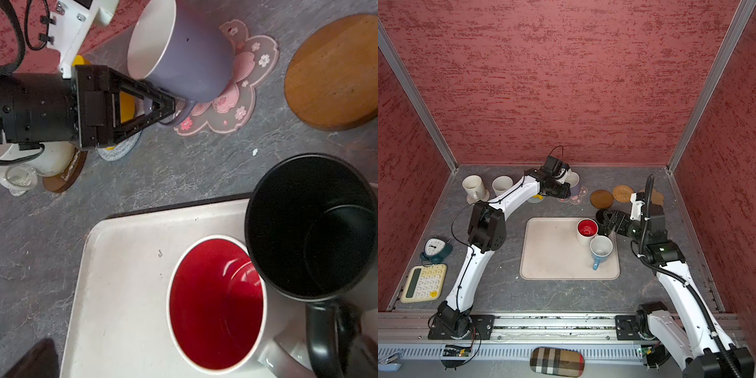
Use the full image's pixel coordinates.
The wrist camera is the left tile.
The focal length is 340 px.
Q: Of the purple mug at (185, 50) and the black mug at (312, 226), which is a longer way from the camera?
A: My answer is the purple mug.
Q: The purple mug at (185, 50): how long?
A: around 11.8 centimeters
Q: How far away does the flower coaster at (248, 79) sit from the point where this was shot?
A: Close to 39.9 centimeters.
